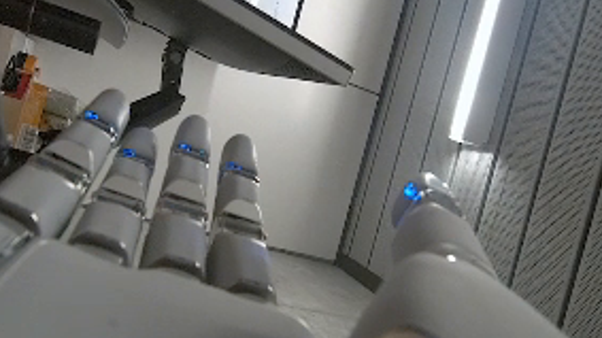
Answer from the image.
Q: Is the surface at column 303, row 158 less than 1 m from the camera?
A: No.
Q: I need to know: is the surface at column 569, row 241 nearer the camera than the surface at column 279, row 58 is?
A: No.
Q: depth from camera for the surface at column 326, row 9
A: 2.41 m.
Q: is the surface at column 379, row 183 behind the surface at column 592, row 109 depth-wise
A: Yes.
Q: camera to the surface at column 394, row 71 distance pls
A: 2.52 m.
